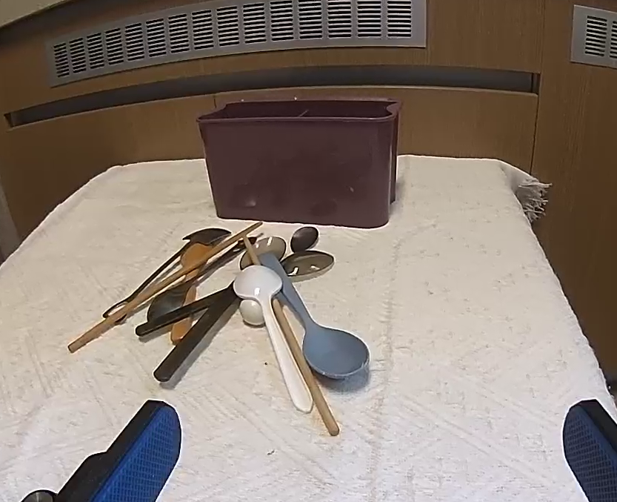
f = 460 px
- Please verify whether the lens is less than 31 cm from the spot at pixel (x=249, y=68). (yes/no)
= No
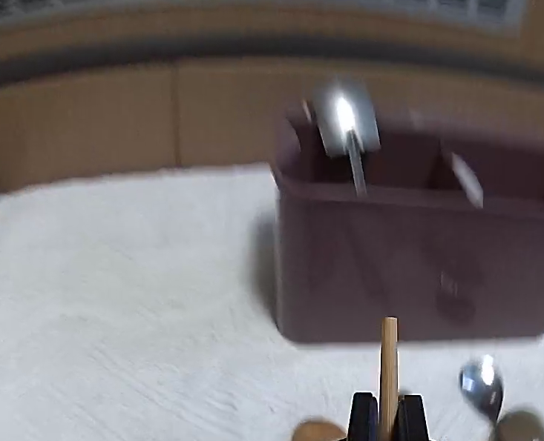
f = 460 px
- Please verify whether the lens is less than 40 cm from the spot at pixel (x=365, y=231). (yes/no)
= Yes
